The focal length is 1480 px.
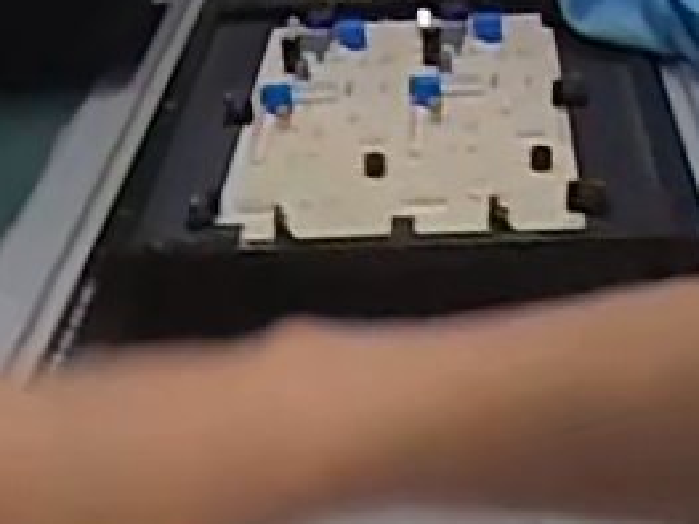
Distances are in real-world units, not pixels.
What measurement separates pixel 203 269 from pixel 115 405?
1.227ft

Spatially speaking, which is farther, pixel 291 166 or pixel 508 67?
pixel 508 67

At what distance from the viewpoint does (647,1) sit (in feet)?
2.666

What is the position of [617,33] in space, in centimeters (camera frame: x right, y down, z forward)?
(14.9, -12.7, 83.6)

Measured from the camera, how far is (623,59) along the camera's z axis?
0.837 metres

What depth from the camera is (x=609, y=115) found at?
0.780m

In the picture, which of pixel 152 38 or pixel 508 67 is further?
pixel 152 38

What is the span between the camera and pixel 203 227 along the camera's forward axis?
70.3 centimetres

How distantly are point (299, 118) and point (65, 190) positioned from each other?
134 mm

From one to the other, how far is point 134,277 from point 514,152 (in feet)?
0.673

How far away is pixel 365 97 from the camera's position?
83.5 centimetres

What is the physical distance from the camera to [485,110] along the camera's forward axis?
31.61 inches

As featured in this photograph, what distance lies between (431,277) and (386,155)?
110 mm

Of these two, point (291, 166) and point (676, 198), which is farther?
point (291, 166)

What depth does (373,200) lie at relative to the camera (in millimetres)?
715

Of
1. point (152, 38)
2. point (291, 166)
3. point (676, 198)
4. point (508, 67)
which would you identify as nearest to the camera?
point (676, 198)

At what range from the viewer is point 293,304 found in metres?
0.670

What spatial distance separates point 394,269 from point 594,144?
15.5 cm

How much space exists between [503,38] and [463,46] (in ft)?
0.079

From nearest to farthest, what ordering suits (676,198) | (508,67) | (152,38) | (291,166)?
(676,198) < (291,166) < (508,67) < (152,38)

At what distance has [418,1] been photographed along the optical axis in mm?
952

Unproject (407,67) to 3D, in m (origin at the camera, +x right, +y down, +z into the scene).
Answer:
(0.033, -0.110, 0.851)

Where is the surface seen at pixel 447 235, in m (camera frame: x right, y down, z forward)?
(0.045, -0.012, 0.685)
